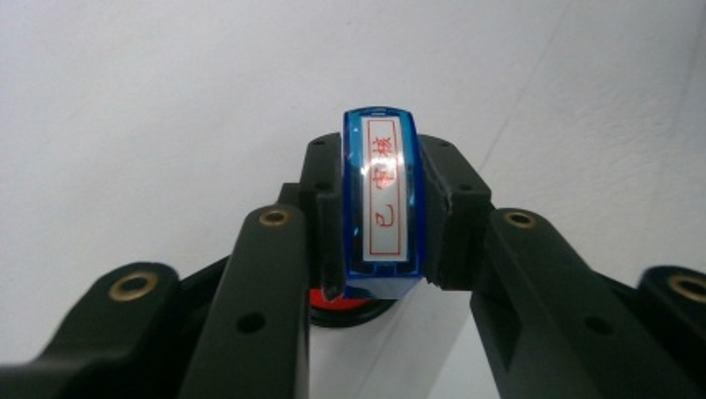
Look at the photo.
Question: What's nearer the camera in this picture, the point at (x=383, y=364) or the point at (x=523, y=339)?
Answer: It looks like the point at (x=523, y=339) is nearer.

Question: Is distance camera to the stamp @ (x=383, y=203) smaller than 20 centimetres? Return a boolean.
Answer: True

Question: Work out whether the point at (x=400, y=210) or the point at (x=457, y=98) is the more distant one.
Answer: The point at (x=457, y=98) is further.

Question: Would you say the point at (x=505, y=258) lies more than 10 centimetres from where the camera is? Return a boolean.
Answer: False

